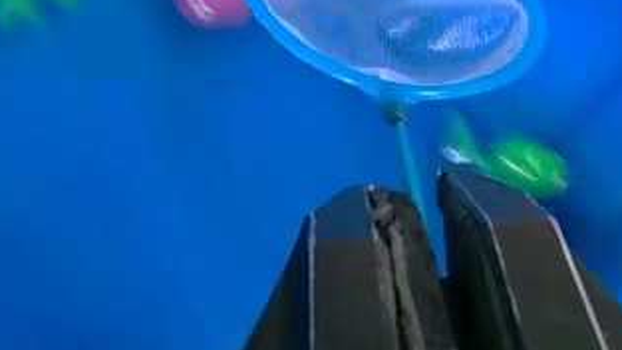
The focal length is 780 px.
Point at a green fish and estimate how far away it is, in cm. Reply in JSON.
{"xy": [519, 164], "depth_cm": 21.7}
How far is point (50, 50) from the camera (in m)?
0.201
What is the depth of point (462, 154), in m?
0.221
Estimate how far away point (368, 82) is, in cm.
18.6
